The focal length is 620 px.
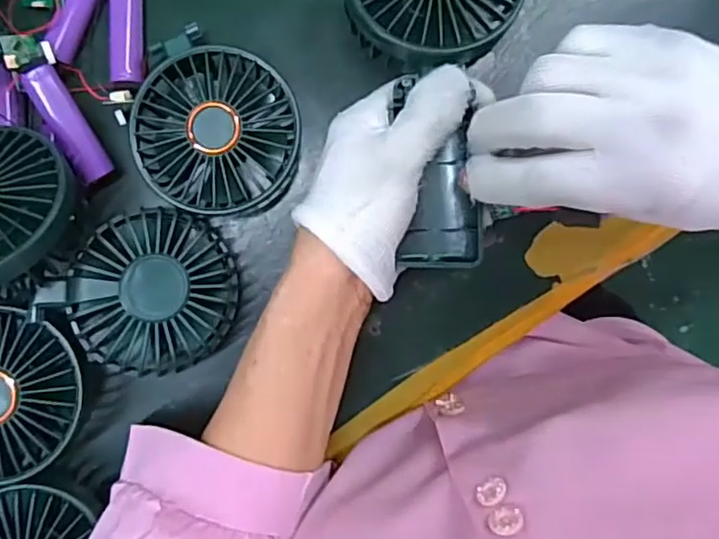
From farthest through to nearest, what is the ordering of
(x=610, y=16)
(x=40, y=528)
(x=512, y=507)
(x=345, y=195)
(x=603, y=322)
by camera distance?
(x=603, y=322)
(x=610, y=16)
(x=40, y=528)
(x=345, y=195)
(x=512, y=507)

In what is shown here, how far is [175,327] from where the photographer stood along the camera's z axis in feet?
1.01

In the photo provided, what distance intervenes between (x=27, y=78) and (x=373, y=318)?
23.0 centimetres

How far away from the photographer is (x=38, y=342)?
0.31 metres

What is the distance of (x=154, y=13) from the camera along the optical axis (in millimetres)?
340

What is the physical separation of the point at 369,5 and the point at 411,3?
0.02 metres

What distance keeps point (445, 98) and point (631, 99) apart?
8.0cm

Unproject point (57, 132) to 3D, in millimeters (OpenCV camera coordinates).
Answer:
(-161, -73, 312)

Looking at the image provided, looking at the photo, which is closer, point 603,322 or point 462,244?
point 462,244

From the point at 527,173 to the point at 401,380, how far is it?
152 mm

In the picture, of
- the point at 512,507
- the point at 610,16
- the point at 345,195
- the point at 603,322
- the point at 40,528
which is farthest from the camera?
the point at 603,322

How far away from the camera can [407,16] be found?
0.952ft

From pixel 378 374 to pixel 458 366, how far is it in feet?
0.15

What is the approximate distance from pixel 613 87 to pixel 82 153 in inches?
10.11

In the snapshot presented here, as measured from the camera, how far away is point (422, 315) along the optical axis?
14.48 inches

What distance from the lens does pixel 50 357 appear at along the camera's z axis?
31.4cm

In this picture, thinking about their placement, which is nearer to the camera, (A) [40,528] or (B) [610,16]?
(A) [40,528]

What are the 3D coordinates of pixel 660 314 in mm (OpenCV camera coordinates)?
(494, 65, 1114)

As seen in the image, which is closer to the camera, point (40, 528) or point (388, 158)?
point (388, 158)

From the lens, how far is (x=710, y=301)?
3.736 feet

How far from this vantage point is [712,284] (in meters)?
1.11

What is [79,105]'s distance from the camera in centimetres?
32.5

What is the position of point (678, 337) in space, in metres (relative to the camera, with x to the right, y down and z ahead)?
(0.531, 0.106, 1.137)
